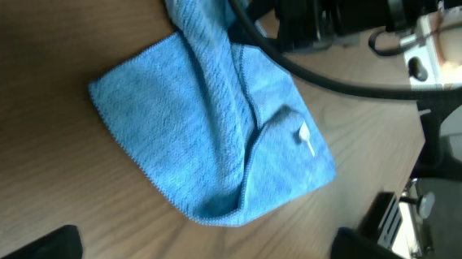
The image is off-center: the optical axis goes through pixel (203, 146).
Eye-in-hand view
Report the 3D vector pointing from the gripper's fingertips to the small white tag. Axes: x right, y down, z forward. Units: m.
[0.109, -0.051, 0.192]

